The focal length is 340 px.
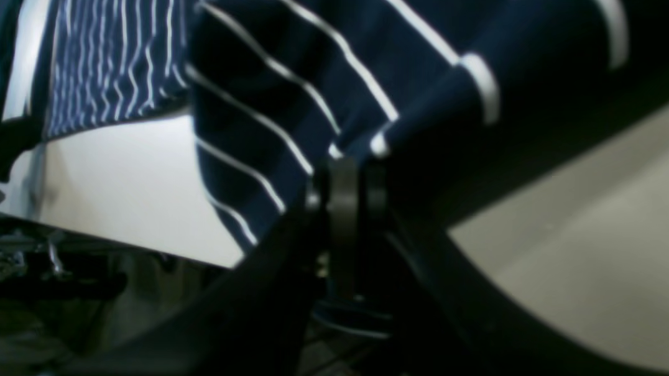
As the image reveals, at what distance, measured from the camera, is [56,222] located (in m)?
0.434

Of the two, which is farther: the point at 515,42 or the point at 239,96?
the point at 239,96

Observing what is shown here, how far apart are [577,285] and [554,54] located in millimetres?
81

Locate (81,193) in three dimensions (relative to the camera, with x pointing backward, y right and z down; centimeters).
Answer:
(-39.0, -27.8, 0.7)

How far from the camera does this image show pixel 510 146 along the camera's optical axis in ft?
0.388

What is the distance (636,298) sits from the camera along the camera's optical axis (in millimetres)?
107

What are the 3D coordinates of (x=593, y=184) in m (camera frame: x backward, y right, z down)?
(-0.116, 0.093, -0.001)

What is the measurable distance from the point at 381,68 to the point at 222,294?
129mm

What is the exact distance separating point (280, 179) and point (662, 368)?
18.8cm

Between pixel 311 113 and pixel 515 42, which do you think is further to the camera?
pixel 311 113

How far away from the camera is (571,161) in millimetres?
116

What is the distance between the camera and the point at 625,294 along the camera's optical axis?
0.358 ft

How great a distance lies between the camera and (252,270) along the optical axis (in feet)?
0.231

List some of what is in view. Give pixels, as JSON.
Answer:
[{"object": "T-shirt", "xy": [341, 58]}]

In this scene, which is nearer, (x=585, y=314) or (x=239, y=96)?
(x=585, y=314)

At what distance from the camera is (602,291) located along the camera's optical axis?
113mm

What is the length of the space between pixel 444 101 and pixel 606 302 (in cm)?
9.1

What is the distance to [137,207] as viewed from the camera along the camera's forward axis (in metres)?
0.313
